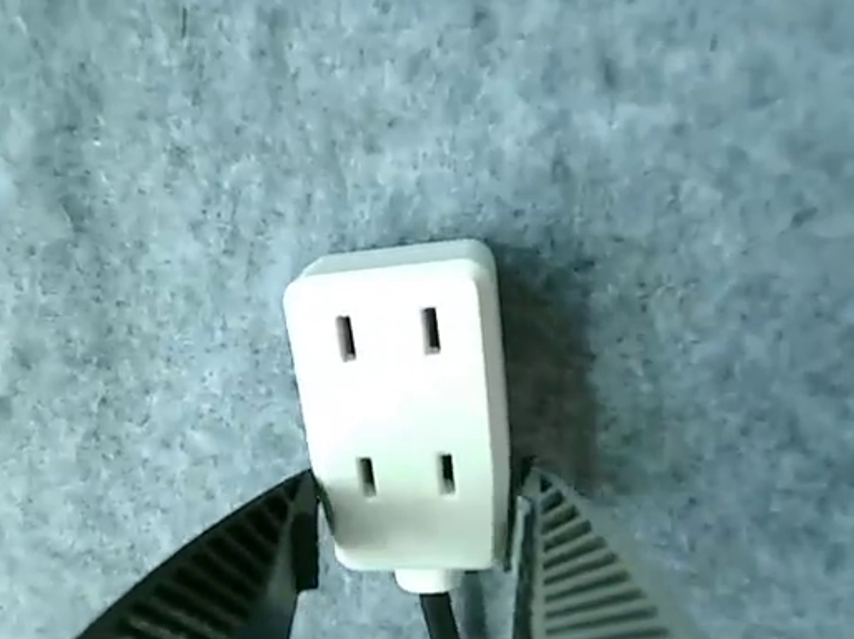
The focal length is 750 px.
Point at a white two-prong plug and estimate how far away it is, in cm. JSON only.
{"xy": [392, 326], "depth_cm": 10.6}
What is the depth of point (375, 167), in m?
0.117
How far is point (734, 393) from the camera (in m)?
0.114
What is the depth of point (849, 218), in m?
0.104
